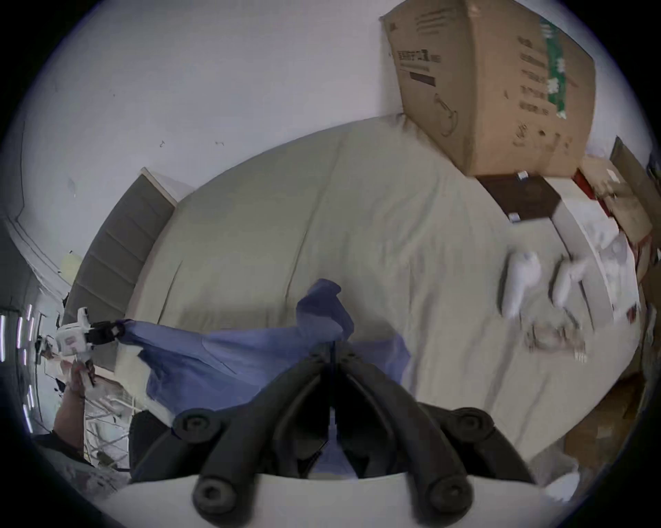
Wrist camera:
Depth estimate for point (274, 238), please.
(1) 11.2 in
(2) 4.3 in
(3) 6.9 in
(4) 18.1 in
(4)

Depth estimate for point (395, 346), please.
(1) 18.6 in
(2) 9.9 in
(2)

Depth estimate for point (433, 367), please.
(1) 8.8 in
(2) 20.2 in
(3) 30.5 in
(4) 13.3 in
(1)

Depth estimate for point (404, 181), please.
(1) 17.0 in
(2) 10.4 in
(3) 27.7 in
(1)

